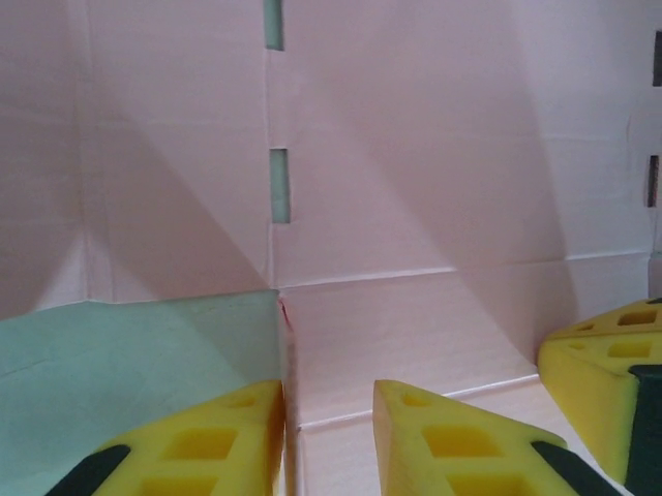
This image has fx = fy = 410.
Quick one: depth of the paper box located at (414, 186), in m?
It's 0.122 metres away.
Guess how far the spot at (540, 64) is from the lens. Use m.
The spot at (540, 64) sits about 0.137 metres away.
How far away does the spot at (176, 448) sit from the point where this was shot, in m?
Roughly 0.068 metres.
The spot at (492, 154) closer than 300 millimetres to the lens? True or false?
true
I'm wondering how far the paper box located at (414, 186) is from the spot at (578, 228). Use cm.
I'd say 7.0 centimetres.
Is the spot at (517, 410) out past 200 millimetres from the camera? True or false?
false
